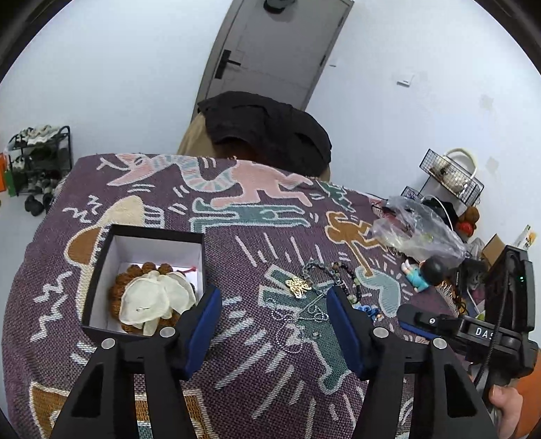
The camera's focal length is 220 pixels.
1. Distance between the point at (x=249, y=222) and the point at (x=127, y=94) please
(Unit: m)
~1.508 metres.
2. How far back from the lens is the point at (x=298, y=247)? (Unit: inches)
~13.6 inches.
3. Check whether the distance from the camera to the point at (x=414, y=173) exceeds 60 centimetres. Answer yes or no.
Yes.
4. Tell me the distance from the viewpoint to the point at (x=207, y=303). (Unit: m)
~0.098 metres.
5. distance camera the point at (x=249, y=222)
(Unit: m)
~0.352 metres.
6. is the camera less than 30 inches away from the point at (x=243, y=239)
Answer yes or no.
Yes.
